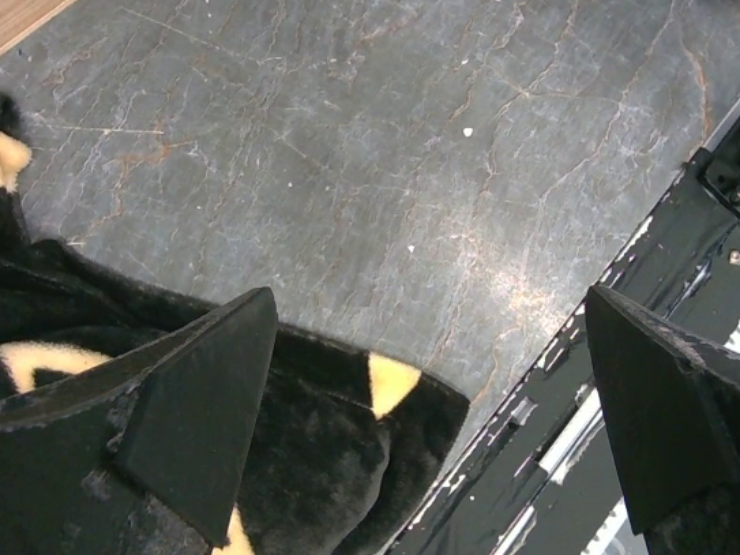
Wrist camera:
<question>How long is a straight line from the fingertips to the black cloth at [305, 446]?</question>
<answer>roughly 198 mm</answer>
